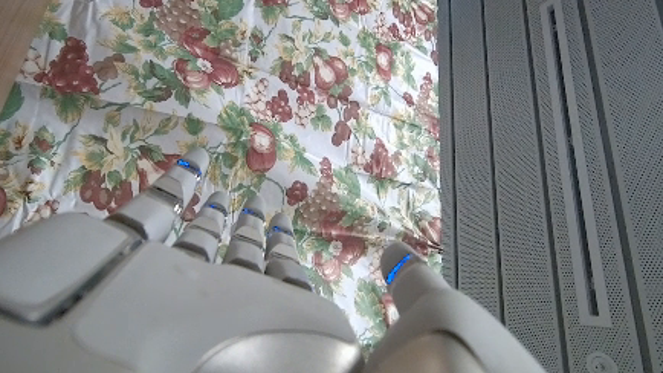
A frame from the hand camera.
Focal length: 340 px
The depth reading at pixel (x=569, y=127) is 129cm.
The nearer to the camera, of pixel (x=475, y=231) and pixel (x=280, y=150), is pixel (x=280, y=150).
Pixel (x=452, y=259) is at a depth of 152cm.
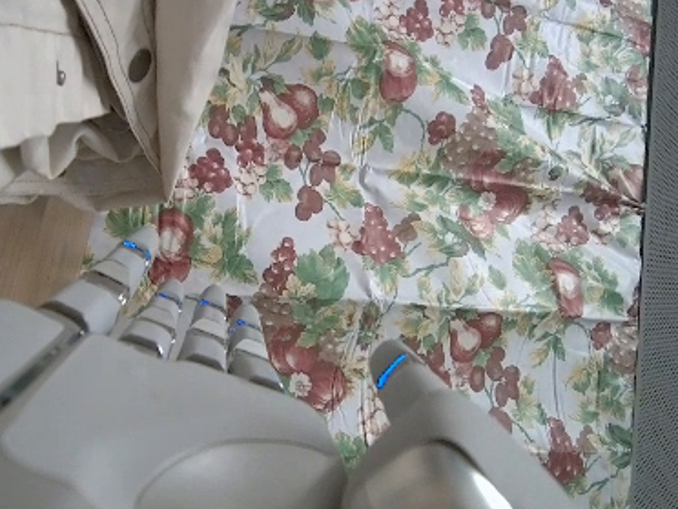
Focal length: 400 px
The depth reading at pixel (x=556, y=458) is 67cm.
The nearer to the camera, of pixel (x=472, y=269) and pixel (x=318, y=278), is pixel (x=318, y=278).
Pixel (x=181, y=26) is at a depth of 18cm.
